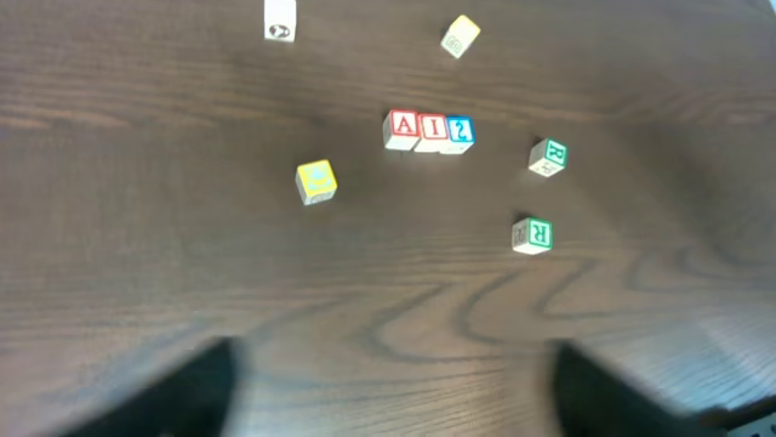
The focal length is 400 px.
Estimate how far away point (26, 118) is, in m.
0.329
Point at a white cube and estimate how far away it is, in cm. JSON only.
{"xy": [548, 158], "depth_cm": 44.6}
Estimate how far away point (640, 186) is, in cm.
51.9
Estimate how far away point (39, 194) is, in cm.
31.8
